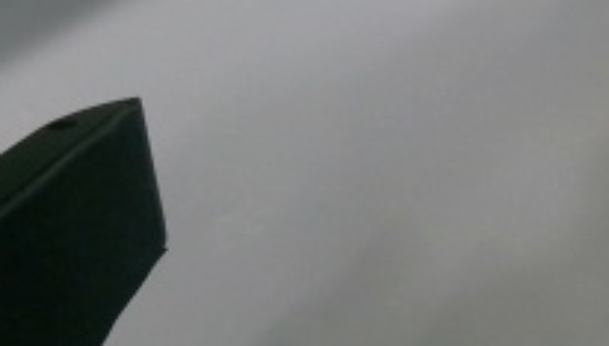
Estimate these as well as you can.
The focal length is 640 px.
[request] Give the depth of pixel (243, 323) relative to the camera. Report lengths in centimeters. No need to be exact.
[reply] 14
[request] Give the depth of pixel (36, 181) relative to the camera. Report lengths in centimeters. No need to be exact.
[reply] 8
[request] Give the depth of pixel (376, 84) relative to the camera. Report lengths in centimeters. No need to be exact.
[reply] 16
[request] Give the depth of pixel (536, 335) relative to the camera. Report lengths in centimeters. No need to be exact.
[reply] 12
